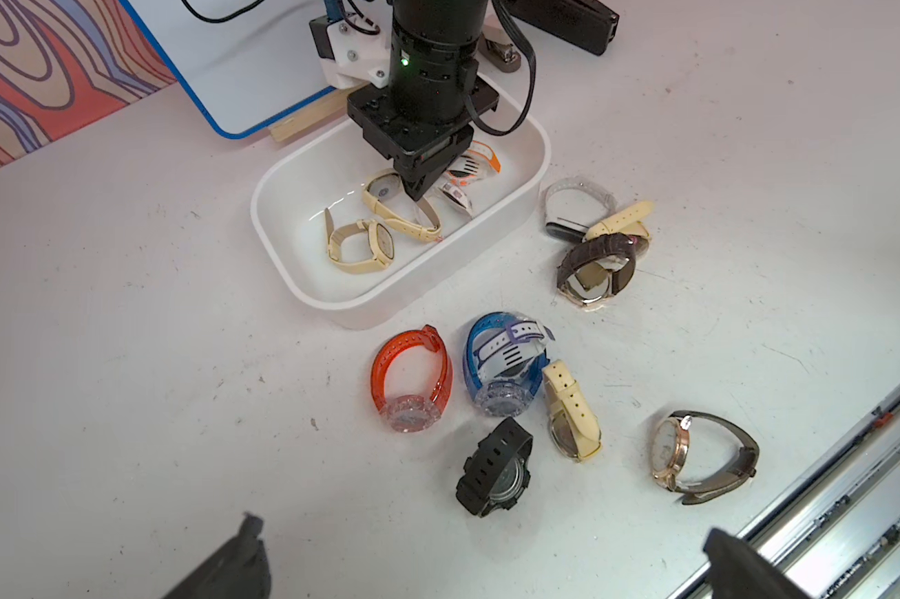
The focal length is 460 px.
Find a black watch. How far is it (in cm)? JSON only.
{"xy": [496, 467], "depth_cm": 28.4}
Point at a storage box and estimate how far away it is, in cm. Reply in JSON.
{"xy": [388, 309], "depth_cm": 38.4}
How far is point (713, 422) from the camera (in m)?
0.34
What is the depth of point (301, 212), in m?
0.44
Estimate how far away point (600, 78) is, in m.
0.51
